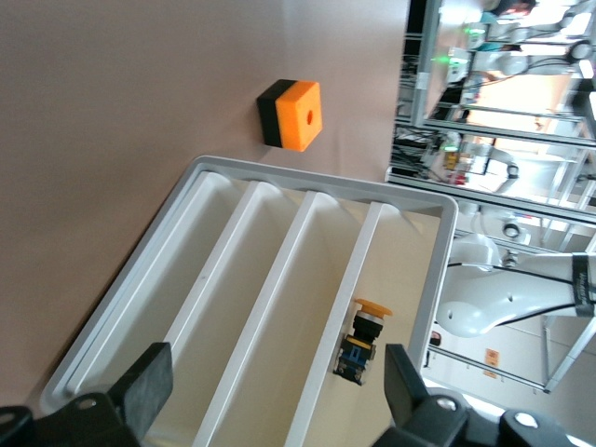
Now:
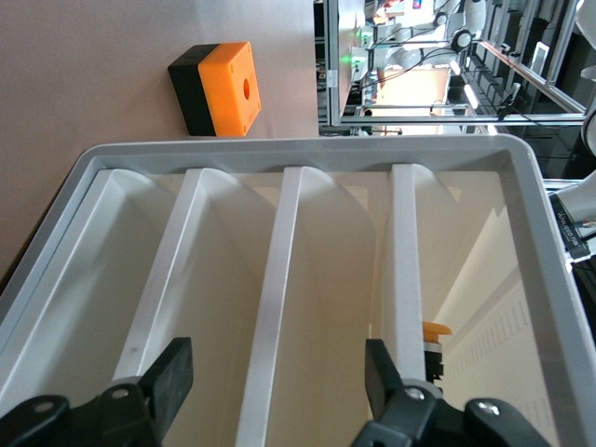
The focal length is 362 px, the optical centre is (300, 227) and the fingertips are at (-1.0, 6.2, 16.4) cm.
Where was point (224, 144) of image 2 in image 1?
[276, 169]
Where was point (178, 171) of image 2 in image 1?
[246, 179]
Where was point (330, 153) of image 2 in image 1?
[335, 188]
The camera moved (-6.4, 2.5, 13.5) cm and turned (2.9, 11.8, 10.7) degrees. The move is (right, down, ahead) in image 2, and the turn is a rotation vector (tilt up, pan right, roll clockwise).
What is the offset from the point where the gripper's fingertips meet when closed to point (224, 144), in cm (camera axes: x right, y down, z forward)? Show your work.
Match in image 1: (276, 169)
Lens distortion: small
Without the rotation = (276, 169) rotated by (-2.9, -11.8, -10.7) degrees = (191, 198)
Shift in y = 198 − 144 = 54 px
Pixels from centre = 198 − 227 = -29 px
Depth = (focal length × move down − pixels from centre × move ahead) ÷ shift = (362 × 2.5 − (-29) × 13.5) ÷ 54 = (905 − (-391.5)) ÷ 54 = 1296.5 ÷ 54 = 24.0 cm
Right of the camera = (x − centre x) × depth ÷ focal length = (224 − 300) × 24.0 ÷ 362 = -5.0 cm
Down from the camera = (y − centre y) × depth ÷ focal length = (144 − 227) × 24.0 ÷ 362 = -5.5 cm
Offset = (right, down, depth) − fingertips = (-5.0, -5.5, 24.0) − (-1.0, 6.2, 16.4) = (-4.0, -11.7, 7.6) cm
If I closed now, would that point be between the fingertips? no
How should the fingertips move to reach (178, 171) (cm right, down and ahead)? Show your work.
Match in image 1: (246, 179)
Lens distortion: small
Without the rotation = (246, 179) rotated by (-2.9, -11.8, -10.7) degrees = (160, 214)
Shift in y = 214 − 171 = 43 px
Pixels from centre = 214 − 227 = -13 px
Depth = (focal length × move down − pixels from centre × move ahead) ÷ shift = (362 × 2.5 − (-13) × 13.5) ÷ 43 = (905 − (-175.5)) ÷ 43 = 1080.5 ÷ 43 = 25.1 cm
Right of the camera = (x − centre x) × depth ÷ focal length = (178 − 300) × 25.1 ÷ 362 = -8.5 cm
Down from the camera = (y − centre y) × depth ÷ focal length = (171 − 227) × 25.1 ÷ 362 = -3.9 cm
Offset = (right, down, depth) − fingertips = (-8.5, -3.9, 25.1) − (-1.0, 6.2, 16.4) = (-7.5, -10.1, 8.7) cm
If I closed now, would that point be between the fingertips? no
